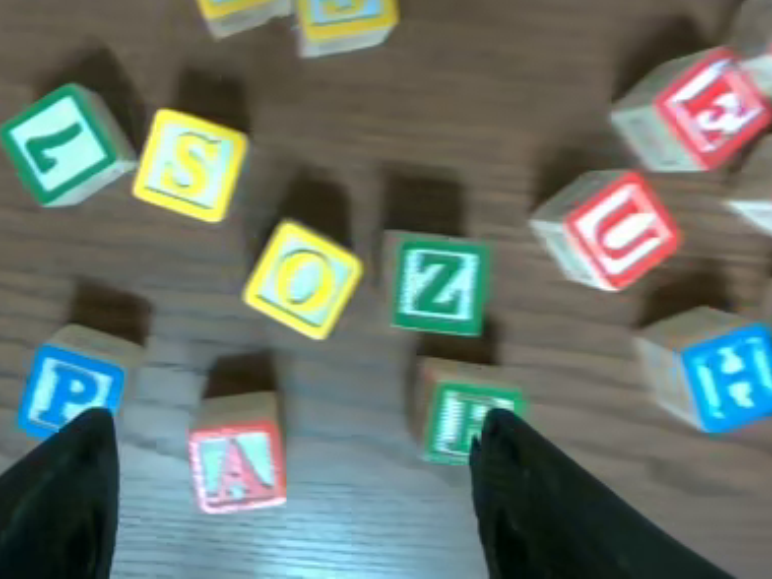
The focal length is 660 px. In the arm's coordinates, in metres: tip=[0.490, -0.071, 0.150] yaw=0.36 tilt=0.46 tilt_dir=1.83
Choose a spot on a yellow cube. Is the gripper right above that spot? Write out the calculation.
Yellow cube: pixel (194, 153)
Where the gripper would land: (269, 319)
Error right in the image ≈ -0.024 m
Error up in the image ≈ 0.053 m
Image right, in the arm's axes = (cos(yaw), sin(yaw)) = (cos(0.36), sin(0.36)) = (0.936, 0.352)
Image up, in the arm's axes = (-sin(yaw), cos(yaw)) = (-0.352, 0.936)
Move = error right × image right + error up × image up = -0.024 × (0.936, 0.352) + 0.053 × (-0.352, 0.936) = (-0.041, 0.041) m
New position = tip + move = (0.490, -0.071) + (-0.041, 0.041) = (0.449, -0.030) m
Length of the move = √((-0.041)² + 0.041²) = 0.058 m
Lined up (within 0.02 m)? 0.058 ≥ 0.02, so no
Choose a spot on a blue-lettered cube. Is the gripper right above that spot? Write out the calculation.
Blue-lettered cube: pixel (86, 362)
Where the gripper would land: (269, 319)
Error right in the image ≈ -0.058 m
Error up in the image ≈ -0.015 m
Image right, in the arm's axes = (cos(yaw), sin(yaw)) = (cos(0.36), sin(0.36)) = (0.936, 0.352)
Image up, in the arm's axes = (-sin(yaw), cos(yaw)) = (-0.352, 0.936)
Move = error right × image right + error up × image up = -0.058 × (0.936, 0.352) + (-0.015) × (-0.352, 0.936) = (-0.049, -0.034) m
New position = tip + move = (0.490, -0.071) + (-0.049, -0.034) = (0.441, -0.105) m
Length of the move = √((-0.049)² + (-0.034)²) = 0.060 m
Lined up (within 0.02 m)? 0.060 ≥ 0.02, so no
